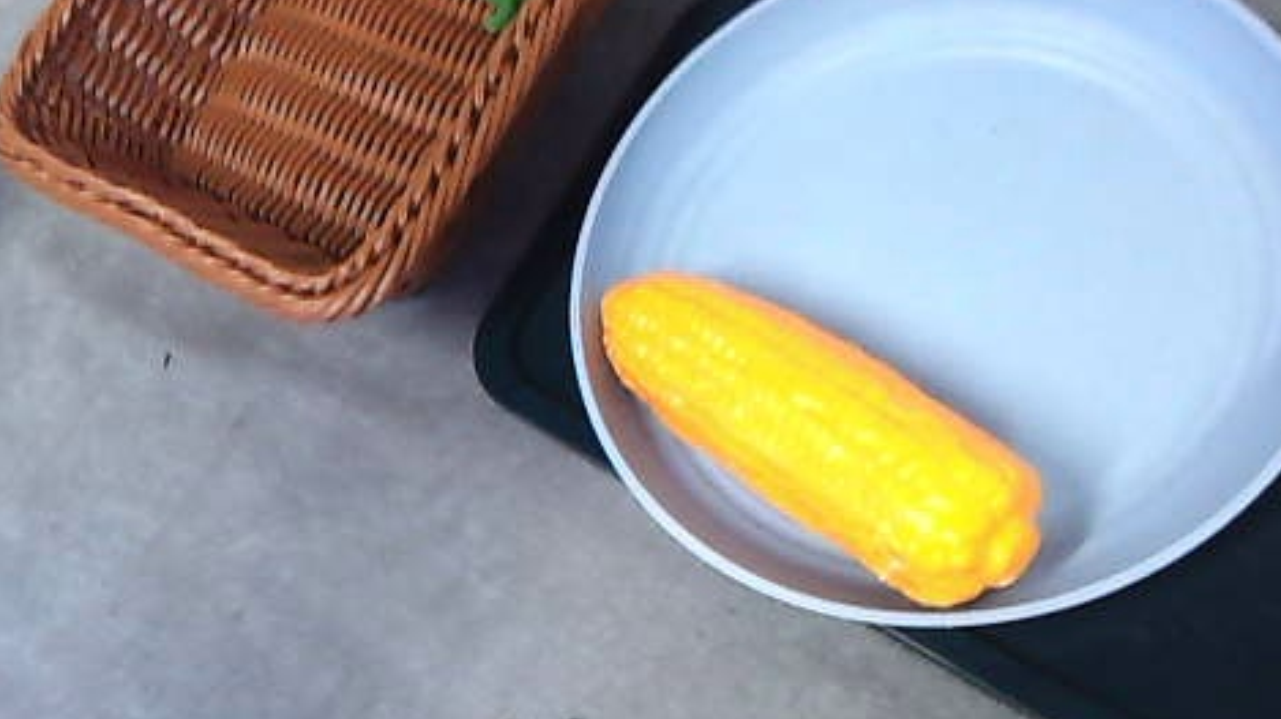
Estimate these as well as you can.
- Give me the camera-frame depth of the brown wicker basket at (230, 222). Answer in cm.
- Depth: 41.7 cm.
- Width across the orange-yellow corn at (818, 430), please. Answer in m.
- About 0.046 m.
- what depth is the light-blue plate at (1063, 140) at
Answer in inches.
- 13.9 in or so.
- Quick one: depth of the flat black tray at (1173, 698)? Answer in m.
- Maybe 0.296 m.
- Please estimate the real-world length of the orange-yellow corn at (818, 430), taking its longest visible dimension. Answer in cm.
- 13.6 cm or so.
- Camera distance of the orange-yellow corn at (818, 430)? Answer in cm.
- The depth is 30.6 cm.
